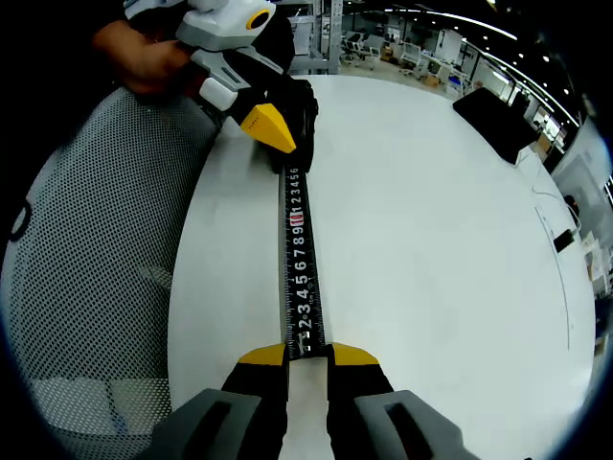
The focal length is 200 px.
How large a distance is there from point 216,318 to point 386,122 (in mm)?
331

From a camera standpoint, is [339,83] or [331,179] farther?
[339,83]

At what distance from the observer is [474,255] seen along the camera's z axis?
157 mm

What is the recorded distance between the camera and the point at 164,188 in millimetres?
183

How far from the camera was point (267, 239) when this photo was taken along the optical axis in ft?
0.54

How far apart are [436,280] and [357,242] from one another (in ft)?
0.26

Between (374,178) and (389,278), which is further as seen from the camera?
(374,178)

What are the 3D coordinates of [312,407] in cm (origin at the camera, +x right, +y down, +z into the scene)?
(0.3, 11.3, 10.5)

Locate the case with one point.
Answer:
[299,115]

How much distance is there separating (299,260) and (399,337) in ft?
0.31

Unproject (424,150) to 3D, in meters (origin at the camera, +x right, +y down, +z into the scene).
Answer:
(0.161, -0.127, 0.228)

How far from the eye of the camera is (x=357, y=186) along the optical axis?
0.19 m

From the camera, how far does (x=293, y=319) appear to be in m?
0.11

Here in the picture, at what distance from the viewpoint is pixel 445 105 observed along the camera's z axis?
0.34 meters

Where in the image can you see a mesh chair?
[91, 278]

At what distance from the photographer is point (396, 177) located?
0.20 m

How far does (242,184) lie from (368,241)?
133mm

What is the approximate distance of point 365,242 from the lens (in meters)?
0.16

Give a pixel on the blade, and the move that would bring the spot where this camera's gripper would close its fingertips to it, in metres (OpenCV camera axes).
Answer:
(299, 264), offset (-0.010, -0.048, 0.007)

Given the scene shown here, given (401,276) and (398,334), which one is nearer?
(398,334)
